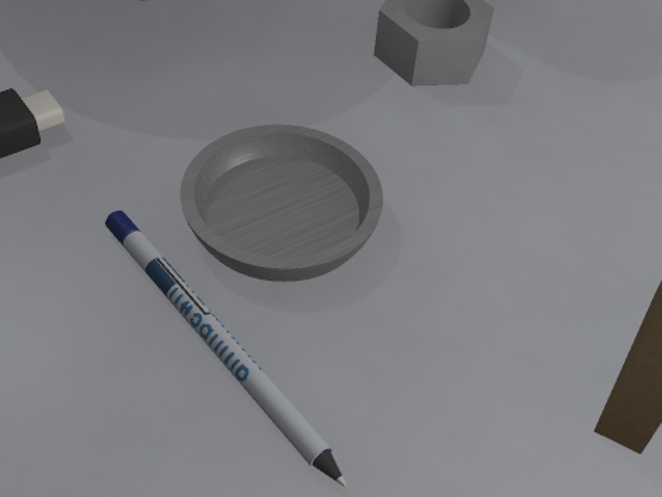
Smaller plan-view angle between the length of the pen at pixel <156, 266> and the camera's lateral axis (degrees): 52
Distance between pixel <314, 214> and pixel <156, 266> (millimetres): 55
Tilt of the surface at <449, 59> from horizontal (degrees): 90
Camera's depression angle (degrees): 48
